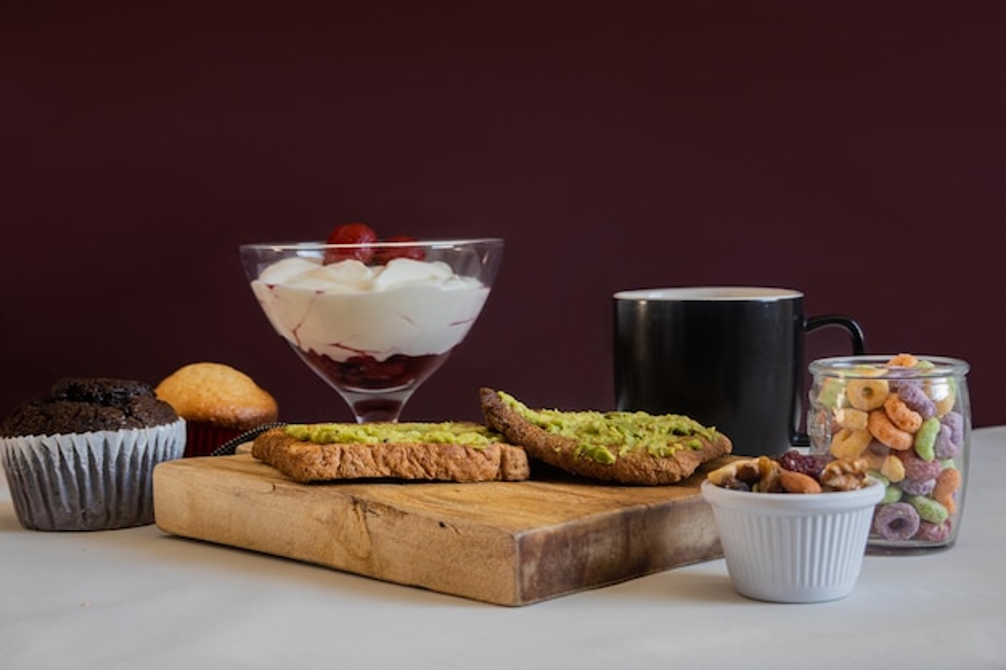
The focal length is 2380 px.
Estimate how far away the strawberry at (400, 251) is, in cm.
105.6
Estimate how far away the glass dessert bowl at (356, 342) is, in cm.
106.4
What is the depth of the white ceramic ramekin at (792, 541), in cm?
82.9
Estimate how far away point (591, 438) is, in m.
0.937
